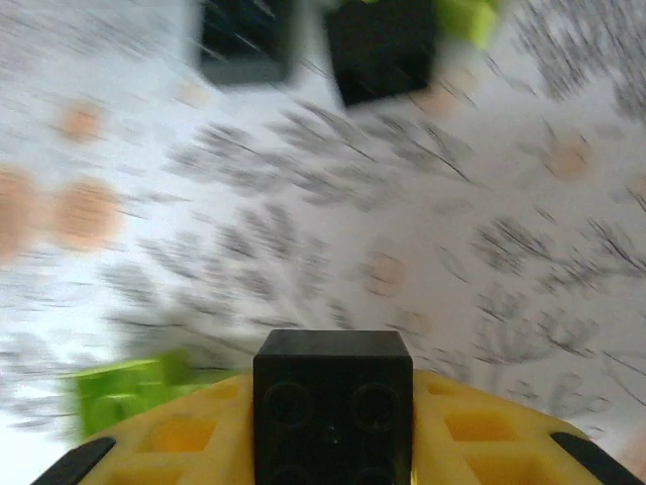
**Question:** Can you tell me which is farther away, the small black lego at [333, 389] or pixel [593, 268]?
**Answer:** pixel [593, 268]

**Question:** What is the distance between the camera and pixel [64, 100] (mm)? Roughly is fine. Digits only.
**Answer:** 161

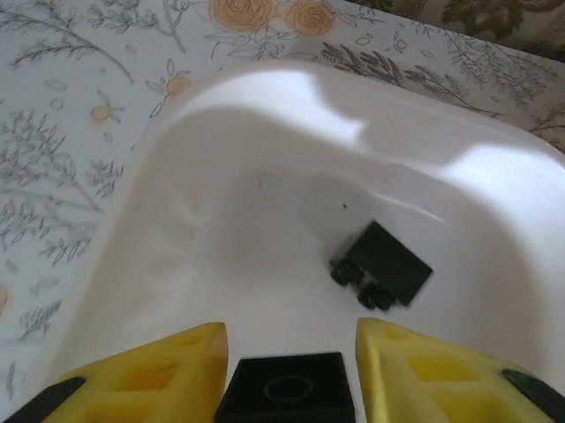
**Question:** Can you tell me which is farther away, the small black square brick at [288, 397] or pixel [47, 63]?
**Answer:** pixel [47, 63]

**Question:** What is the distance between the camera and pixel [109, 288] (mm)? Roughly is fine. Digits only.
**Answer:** 104

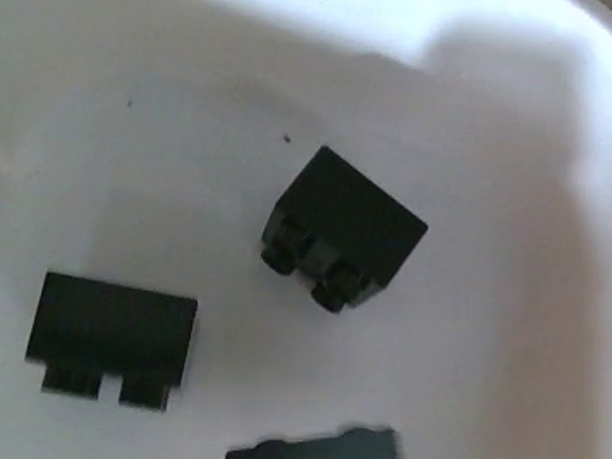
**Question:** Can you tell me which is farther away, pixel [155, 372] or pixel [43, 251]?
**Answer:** pixel [43, 251]

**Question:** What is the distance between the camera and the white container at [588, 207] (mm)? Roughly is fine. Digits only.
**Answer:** 163

